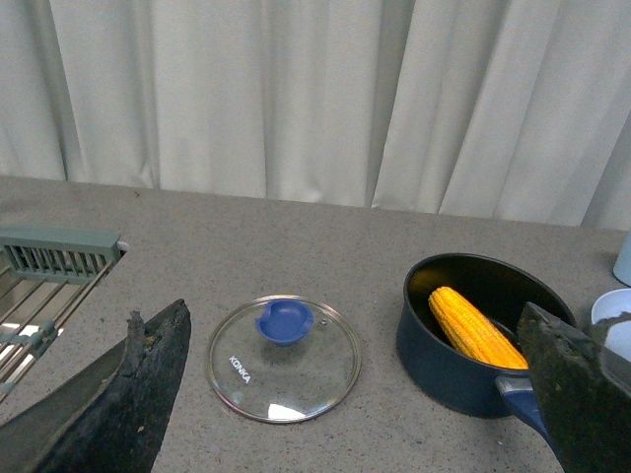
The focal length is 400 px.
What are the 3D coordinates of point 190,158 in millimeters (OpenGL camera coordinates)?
(-224, 152, -708)

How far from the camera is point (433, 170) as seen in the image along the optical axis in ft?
2.281

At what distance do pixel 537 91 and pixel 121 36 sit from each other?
2.152ft

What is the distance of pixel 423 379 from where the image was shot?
399mm

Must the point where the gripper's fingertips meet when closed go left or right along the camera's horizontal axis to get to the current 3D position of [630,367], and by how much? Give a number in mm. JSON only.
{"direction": "right", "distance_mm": 52}

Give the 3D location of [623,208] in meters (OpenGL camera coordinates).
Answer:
(0.571, 0.063, -0.721)

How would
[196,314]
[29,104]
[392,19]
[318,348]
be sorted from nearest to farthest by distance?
[318,348]
[196,314]
[392,19]
[29,104]

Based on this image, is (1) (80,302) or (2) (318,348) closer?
(2) (318,348)

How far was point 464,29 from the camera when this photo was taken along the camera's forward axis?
0.568 meters

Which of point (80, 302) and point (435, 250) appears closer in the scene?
point (80, 302)

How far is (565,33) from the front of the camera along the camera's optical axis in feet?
1.848

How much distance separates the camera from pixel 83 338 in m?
0.444

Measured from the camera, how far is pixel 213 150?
69.3cm

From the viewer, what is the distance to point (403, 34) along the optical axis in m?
0.583

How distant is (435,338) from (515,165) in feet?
1.500

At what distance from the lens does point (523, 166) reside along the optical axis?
67.7 cm

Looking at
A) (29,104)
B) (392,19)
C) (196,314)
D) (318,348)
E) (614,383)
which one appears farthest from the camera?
(29,104)

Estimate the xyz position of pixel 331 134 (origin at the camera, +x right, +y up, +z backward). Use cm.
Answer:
(2.8, 18.1, -65.9)

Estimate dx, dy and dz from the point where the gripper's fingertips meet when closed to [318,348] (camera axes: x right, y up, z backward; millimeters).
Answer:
(-5, -99, -344)

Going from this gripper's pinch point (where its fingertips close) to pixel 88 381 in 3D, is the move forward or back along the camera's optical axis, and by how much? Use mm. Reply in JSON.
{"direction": "back", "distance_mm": 33}

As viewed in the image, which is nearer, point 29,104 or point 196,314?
point 196,314

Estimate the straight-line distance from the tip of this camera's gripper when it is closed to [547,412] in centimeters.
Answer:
4.9

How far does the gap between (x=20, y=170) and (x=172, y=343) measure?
0.868m

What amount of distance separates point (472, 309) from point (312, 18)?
0.463 metres

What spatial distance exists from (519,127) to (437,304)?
14.16 inches

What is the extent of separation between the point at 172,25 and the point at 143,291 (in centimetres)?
39.7

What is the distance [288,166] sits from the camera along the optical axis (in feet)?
2.329
